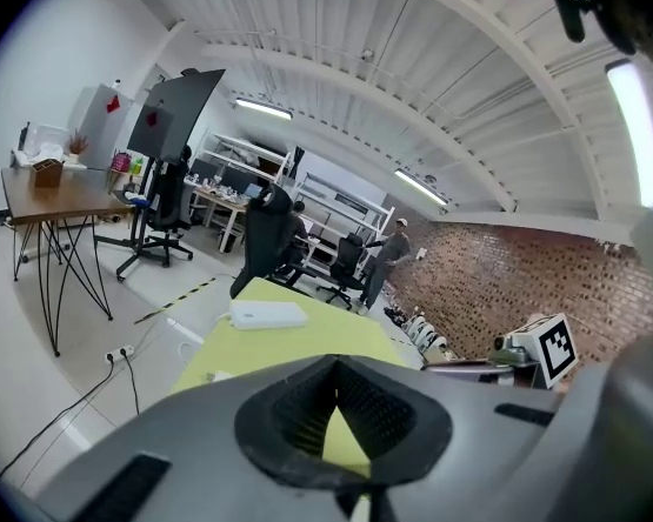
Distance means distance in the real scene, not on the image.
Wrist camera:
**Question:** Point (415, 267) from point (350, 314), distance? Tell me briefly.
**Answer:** 384 centimeters or so.

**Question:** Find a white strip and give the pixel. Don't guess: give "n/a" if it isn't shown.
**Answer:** (270, 316)

